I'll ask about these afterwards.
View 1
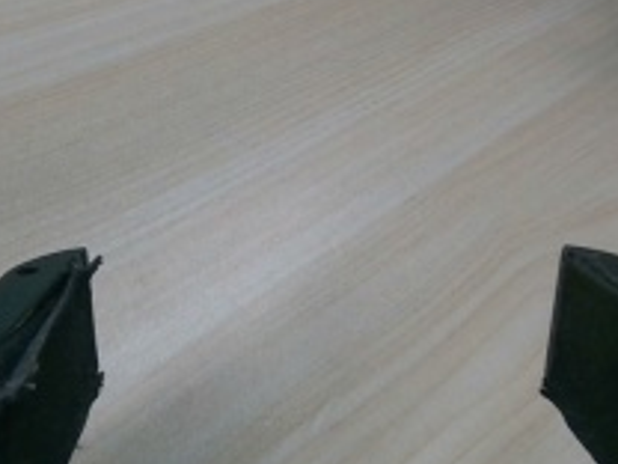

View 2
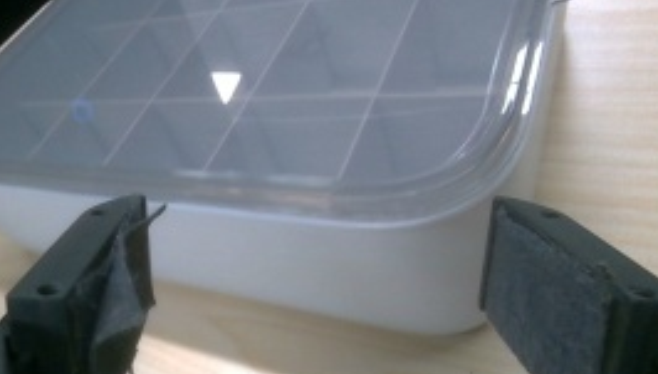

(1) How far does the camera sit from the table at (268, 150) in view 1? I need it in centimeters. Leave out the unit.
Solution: 18.4
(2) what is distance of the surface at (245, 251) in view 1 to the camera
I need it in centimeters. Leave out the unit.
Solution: 16.3
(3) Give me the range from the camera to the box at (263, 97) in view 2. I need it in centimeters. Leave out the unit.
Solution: 23.9
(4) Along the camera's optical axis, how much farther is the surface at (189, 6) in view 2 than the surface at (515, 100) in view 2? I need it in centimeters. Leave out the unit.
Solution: 14.6
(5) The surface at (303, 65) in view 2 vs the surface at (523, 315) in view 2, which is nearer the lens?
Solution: surface at (523, 315) in view 2
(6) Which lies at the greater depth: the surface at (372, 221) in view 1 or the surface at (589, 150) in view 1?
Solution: surface at (589, 150) in view 1
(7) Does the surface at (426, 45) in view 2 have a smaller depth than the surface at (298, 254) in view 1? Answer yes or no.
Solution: No
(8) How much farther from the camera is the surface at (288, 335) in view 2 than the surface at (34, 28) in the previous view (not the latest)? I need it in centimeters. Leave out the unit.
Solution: 5.3
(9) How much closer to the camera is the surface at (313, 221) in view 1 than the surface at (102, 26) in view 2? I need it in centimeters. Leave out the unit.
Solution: 15.4
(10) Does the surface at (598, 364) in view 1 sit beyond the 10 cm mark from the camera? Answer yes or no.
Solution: No
